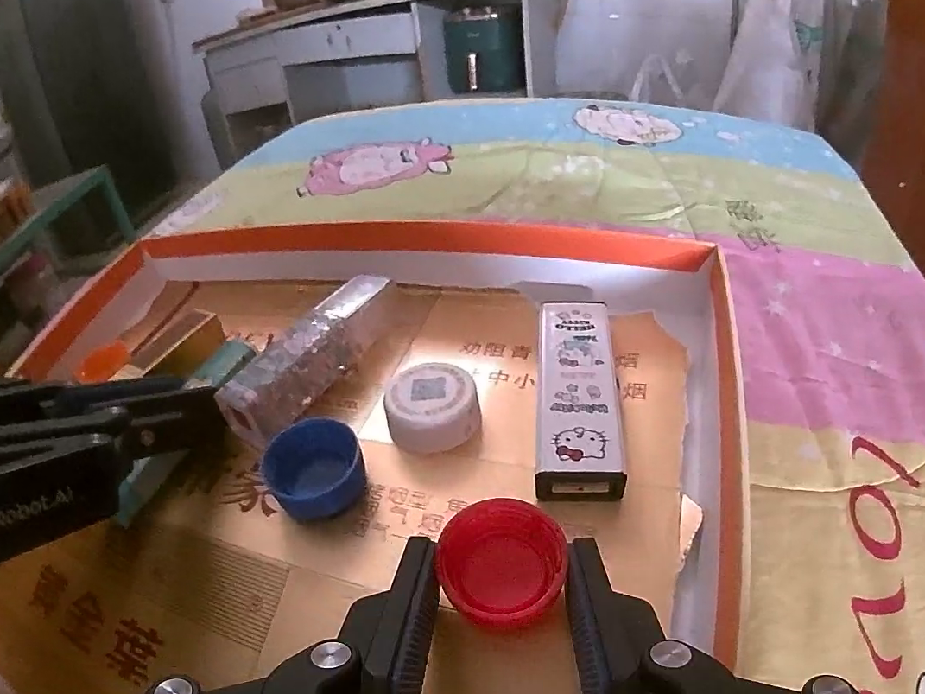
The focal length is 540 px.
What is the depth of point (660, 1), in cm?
134.7
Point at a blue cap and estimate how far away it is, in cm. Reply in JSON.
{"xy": [311, 464], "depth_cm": 15.4}
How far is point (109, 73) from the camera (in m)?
1.581
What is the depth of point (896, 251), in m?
0.244
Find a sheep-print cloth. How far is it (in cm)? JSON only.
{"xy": [896, 562], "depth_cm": 12.6}
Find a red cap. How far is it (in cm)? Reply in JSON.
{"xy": [503, 554], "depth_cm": 12.1}
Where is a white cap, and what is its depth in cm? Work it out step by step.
Location: (431, 402)
Edge pixels: (386, 416), (477, 398)
Apparent size = √((477 − 386)² + (416 − 398)²) = 93 px
Real size ≈ 2.8 cm
Depth = focal length × real size ÷ apparent size = 540 × 2.8 ÷ 93 = 16.3 cm
